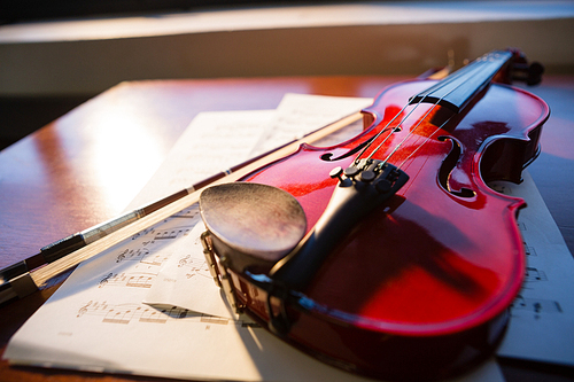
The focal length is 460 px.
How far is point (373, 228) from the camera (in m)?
0.35
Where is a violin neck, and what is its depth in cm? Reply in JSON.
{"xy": [464, 82], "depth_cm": 57.8}
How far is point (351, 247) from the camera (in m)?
0.33
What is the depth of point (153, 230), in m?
0.51
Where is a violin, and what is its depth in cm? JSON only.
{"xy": [389, 230], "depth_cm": 34.5}
